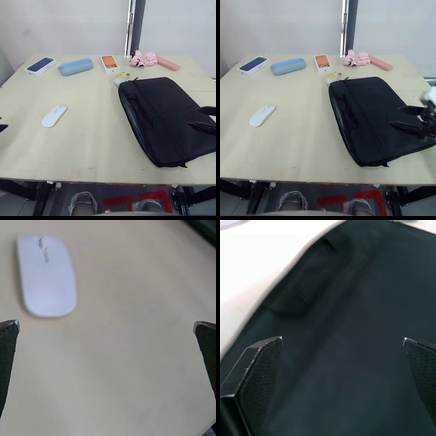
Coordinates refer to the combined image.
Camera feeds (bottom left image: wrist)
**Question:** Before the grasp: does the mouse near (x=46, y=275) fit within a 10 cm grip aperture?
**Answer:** Yep.

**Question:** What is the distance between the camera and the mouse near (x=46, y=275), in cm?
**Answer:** ~27.2 cm.

